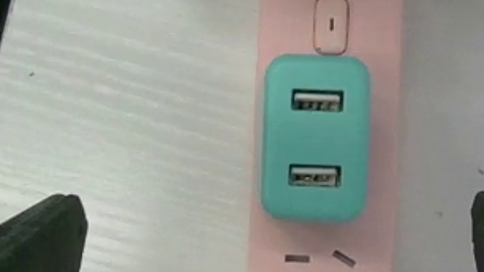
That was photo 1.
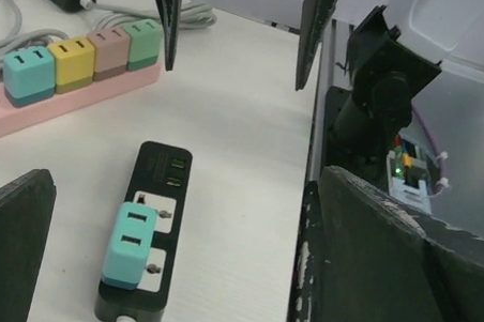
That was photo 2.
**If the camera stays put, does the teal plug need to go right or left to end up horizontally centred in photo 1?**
left

